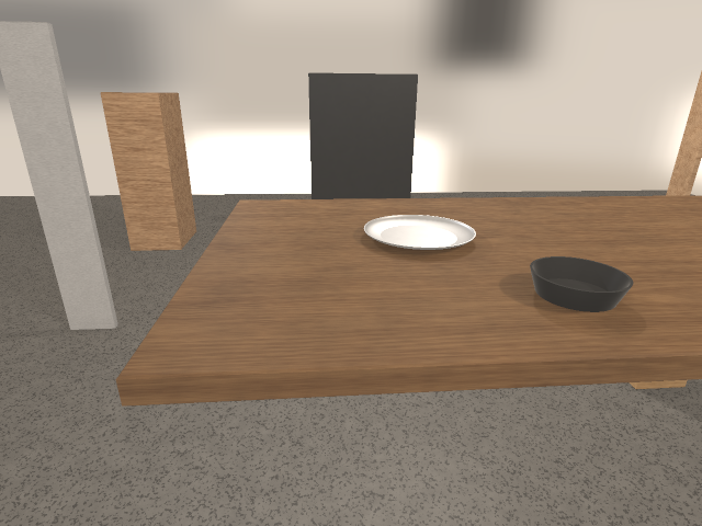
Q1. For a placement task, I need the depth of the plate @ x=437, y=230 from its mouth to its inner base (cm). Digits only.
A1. 1.1

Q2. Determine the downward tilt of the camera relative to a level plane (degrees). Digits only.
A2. 22

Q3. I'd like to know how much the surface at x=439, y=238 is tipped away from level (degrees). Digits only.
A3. 0

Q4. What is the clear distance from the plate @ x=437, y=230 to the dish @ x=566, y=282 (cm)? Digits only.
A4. 11.5

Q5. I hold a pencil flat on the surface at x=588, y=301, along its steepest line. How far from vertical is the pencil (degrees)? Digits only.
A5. 20

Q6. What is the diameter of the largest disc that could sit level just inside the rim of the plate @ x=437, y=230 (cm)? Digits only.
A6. 17.0

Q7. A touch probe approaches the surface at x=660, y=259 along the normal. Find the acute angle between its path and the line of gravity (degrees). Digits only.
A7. 0

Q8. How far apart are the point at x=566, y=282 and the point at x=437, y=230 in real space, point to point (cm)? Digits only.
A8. 23.6

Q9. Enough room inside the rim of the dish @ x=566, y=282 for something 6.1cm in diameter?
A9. yes

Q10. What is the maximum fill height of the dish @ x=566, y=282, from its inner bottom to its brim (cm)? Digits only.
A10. 2.5

